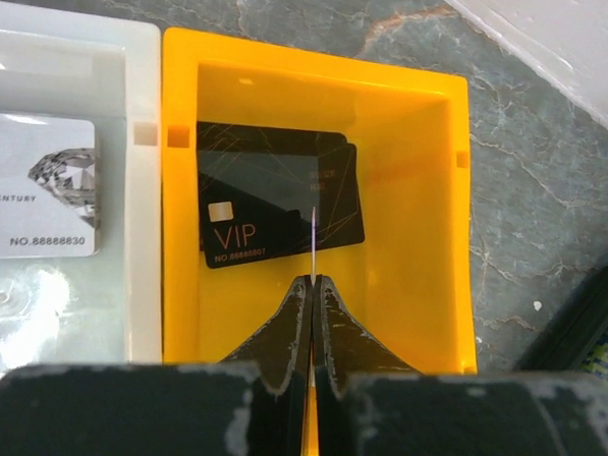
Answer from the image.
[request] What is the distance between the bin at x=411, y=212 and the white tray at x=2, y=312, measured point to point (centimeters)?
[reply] 17.8
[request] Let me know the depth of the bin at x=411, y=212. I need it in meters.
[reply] 0.196
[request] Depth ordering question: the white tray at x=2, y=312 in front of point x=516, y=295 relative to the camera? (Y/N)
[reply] Y
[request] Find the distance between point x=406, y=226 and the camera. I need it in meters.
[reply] 0.201
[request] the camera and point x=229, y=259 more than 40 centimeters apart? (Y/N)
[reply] N
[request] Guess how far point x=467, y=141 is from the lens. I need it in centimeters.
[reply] 17.6
